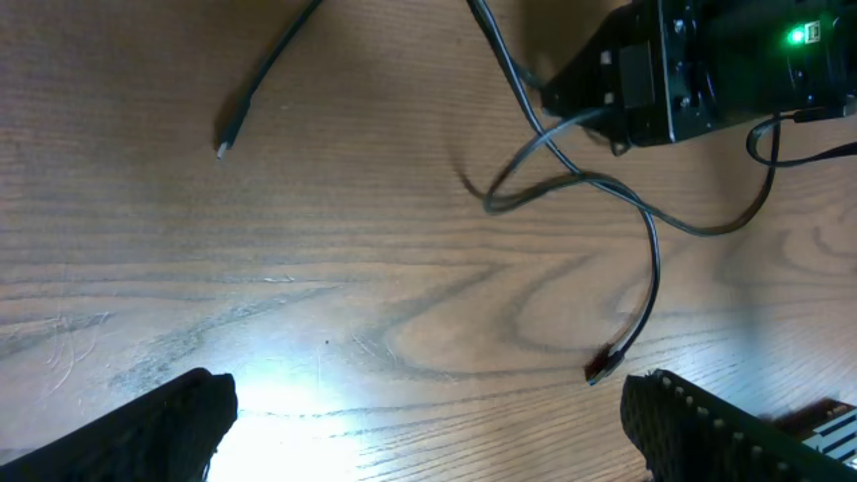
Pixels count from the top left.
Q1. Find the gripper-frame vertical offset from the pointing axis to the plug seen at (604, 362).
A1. down 16.4 cm

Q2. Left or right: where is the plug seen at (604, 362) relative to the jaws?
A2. right

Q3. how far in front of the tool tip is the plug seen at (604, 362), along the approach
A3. 19.5 cm

